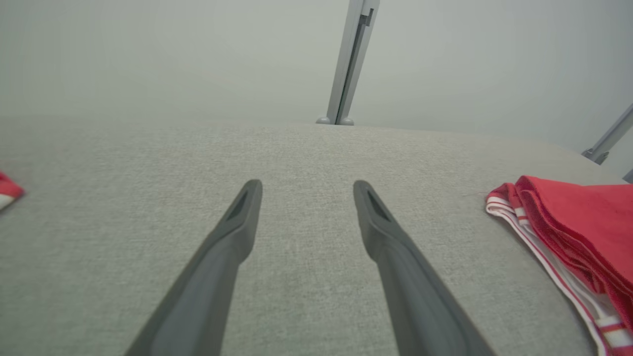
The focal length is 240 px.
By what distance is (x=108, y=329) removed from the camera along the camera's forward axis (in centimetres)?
11.6

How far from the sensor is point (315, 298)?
0.473ft

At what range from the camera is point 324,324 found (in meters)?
0.134

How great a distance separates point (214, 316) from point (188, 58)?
588 mm

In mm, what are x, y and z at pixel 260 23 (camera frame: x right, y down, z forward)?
(-115, -306, 494)

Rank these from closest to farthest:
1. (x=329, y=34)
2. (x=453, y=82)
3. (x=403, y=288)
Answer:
(x=403, y=288) → (x=329, y=34) → (x=453, y=82)

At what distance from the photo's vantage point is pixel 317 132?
327 mm

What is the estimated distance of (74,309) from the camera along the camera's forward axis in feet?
0.394

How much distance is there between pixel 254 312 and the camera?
0.134 m

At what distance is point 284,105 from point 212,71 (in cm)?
17.9

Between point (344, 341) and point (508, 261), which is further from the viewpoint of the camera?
point (508, 261)

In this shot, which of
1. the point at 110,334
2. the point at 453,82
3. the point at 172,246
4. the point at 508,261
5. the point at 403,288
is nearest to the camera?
the point at 403,288

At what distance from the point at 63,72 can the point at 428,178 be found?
739 mm

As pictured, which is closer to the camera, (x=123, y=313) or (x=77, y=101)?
(x=123, y=313)

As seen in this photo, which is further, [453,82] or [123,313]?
[453,82]

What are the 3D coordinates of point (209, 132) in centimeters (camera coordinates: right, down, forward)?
(-13.0, -4.7, 29.3)

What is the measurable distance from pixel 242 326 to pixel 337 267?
0.067 meters

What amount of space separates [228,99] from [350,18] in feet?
1.095

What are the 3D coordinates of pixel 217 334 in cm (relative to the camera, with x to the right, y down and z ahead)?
(-2.6, 4.3, 6.1)

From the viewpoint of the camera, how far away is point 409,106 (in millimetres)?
678

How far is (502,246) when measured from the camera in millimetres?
198

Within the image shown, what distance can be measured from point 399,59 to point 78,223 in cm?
65.1

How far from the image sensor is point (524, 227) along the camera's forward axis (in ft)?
0.680
